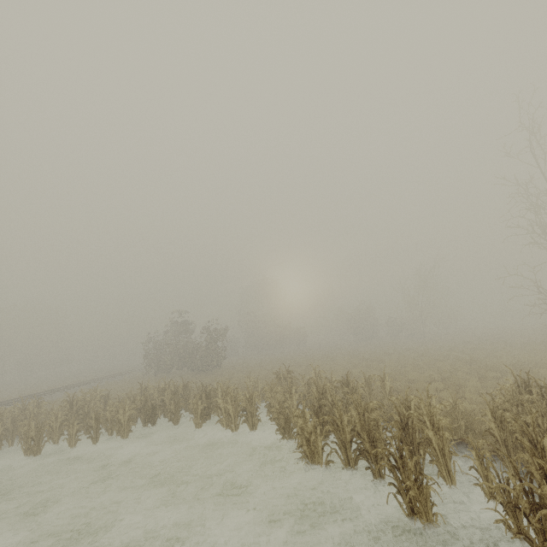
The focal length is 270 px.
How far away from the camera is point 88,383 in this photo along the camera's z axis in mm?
29734

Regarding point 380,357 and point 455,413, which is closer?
point 455,413

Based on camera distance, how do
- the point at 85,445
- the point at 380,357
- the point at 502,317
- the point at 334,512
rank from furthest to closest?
the point at 502,317 > the point at 380,357 > the point at 85,445 > the point at 334,512

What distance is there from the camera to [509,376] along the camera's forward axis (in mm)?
11586

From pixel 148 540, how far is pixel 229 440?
4.97 meters

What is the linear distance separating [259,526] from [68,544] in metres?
4.36

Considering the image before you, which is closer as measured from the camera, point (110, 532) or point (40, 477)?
point (110, 532)

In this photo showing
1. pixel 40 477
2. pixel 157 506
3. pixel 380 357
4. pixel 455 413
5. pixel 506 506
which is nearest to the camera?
pixel 506 506

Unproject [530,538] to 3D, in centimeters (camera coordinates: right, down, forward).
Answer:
(388, 401, 414)

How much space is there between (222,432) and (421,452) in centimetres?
791

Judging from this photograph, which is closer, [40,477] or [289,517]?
[289,517]

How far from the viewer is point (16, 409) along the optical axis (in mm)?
13547

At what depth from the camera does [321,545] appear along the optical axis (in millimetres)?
5336

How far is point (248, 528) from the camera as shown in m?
6.14

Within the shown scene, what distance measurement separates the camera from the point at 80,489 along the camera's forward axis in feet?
27.9

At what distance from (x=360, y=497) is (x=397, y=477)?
1.86m

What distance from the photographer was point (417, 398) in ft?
24.8

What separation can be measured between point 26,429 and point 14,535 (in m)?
5.65

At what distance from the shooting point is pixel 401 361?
1942 centimetres

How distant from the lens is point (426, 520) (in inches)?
194
